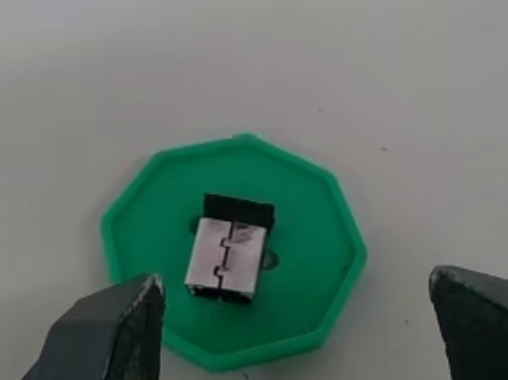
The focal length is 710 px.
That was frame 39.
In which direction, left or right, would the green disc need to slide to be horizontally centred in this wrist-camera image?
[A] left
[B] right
B
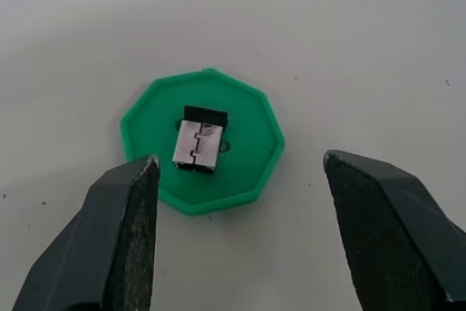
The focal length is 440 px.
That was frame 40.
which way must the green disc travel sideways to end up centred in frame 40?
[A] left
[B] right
B
